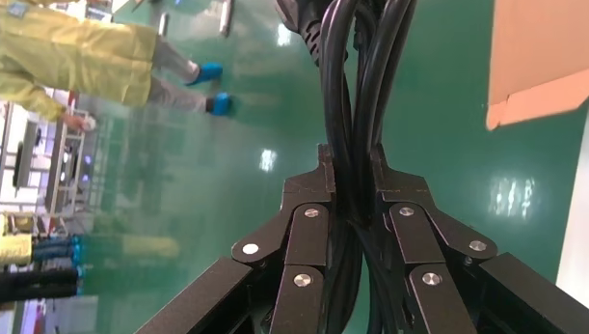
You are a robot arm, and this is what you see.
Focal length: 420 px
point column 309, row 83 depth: 1.99 m
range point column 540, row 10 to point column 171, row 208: 2.82 m
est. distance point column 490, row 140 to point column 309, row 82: 1.01 m
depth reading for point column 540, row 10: 0.45 m
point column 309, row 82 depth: 1.99 m
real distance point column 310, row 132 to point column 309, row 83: 0.24 m
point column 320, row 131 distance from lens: 1.91 m
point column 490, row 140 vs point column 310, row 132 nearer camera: Point column 490, row 140
